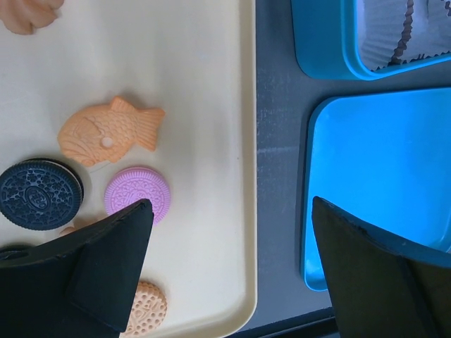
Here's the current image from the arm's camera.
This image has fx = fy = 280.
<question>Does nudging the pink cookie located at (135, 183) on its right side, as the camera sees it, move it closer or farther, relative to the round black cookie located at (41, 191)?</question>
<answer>closer</answer>
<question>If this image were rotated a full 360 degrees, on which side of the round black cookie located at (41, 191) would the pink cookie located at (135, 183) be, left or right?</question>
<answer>right</answer>
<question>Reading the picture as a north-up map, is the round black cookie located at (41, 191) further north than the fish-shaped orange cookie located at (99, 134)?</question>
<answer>no</answer>
